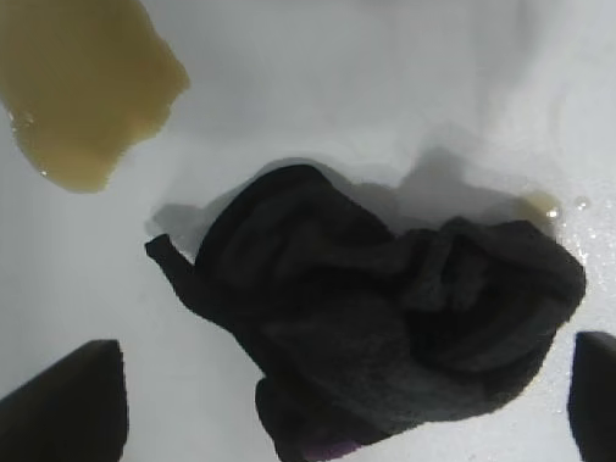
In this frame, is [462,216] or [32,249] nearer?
[462,216]

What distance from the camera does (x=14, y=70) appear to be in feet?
0.661

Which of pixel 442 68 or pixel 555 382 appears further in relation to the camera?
pixel 555 382

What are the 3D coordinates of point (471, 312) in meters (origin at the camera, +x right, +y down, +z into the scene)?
(0.045, 0.022, 0.170)

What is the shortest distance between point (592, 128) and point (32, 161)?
0.176m

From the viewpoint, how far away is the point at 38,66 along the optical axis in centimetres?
20.0

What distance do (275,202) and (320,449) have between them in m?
0.076

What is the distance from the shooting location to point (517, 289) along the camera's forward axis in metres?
0.167

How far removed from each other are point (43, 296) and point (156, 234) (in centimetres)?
5.0

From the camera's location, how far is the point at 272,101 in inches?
7.56

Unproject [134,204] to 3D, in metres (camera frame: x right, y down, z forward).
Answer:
(-0.057, -0.009, 0.210)

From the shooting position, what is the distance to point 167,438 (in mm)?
237

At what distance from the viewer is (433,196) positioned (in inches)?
7.57

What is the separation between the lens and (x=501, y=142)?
7.24 inches

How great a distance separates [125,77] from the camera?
197mm

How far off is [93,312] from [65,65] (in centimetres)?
8.5

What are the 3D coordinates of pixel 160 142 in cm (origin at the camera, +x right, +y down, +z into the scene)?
(-4.7, -2.8, 20.2)

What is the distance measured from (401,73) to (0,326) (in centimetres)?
16.7

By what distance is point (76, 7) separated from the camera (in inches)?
7.57

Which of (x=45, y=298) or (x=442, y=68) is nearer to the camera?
(x=442, y=68)
